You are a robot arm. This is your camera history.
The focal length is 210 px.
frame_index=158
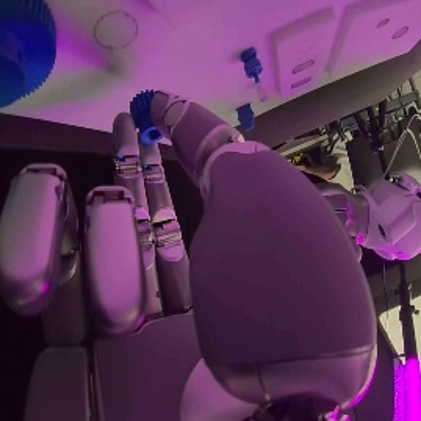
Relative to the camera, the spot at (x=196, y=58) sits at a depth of 13.6 centimetres.
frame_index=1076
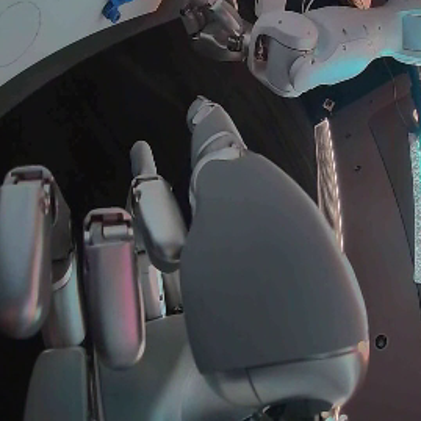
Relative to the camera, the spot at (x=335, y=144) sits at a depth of 218.7 centimetres.
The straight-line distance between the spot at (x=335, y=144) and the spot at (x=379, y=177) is 76.1 centimetres.
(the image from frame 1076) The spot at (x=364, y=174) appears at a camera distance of 168.6 centimetres.
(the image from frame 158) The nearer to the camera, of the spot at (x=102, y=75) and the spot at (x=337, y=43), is the spot at (x=102, y=75).
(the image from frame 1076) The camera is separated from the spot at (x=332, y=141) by 225.7 centimetres.
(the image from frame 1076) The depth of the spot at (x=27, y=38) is 13.4 centimetres.
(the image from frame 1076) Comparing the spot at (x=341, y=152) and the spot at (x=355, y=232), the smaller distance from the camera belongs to the spot at (x=355, y=232).
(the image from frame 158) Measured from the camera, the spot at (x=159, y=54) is 11.7 centimetres away.
